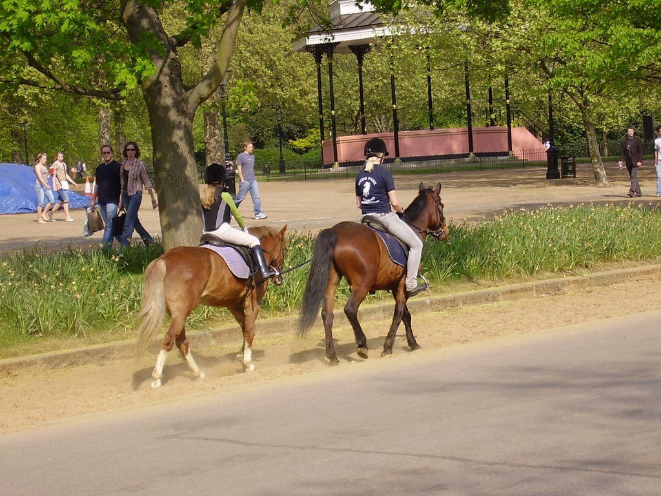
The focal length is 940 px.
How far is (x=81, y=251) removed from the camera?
46.1 ft

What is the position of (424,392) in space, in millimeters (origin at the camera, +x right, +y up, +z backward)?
(850, -1306, -8484)

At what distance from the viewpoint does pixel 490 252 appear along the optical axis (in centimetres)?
1454

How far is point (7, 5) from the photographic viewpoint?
1062cm

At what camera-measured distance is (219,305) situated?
33.6ft

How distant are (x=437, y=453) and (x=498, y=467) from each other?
0.55 meters

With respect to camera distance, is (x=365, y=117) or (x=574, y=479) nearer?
(x=574, y=479)

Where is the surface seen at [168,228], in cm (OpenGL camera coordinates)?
(-231, 28, -1340)

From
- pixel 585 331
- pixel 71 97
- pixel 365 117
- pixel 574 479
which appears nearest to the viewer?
pixel 574 479

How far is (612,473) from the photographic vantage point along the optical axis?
18.9 ft

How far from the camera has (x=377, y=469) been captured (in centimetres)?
616

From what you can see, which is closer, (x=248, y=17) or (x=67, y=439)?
(x=67, y=439)

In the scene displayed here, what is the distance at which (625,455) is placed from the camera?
6113mm

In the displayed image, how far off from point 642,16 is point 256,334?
40.3 feet

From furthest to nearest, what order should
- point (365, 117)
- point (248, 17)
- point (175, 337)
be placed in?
point (365, 117) > point (248, 17) > point (175, 337)

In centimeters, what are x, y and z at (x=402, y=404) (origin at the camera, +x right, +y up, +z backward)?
(62, -134, -802)

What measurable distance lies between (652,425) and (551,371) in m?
2.25

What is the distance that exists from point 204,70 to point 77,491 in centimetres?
3566

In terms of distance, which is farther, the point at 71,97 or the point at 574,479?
the point at 71,97

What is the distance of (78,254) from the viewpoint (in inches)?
535

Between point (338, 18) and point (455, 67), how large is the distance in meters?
11.4

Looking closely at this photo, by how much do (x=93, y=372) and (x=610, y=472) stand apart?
21.1 feet

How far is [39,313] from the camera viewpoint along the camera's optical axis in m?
11.0
